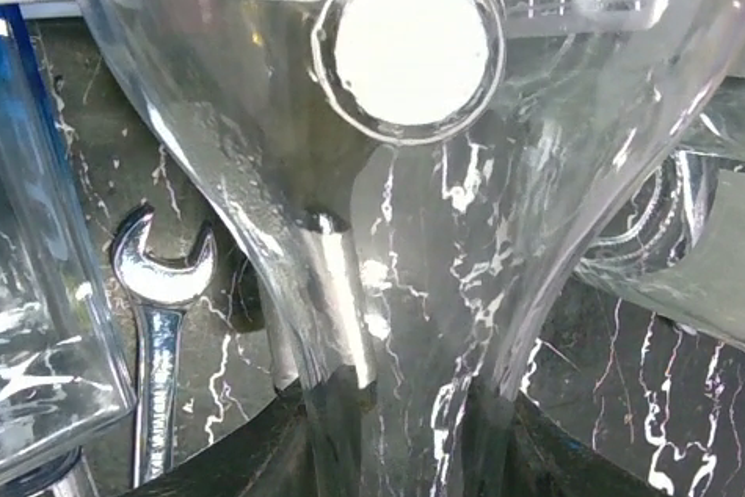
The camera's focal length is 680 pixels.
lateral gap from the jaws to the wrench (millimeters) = 88 left
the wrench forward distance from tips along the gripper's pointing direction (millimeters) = 77
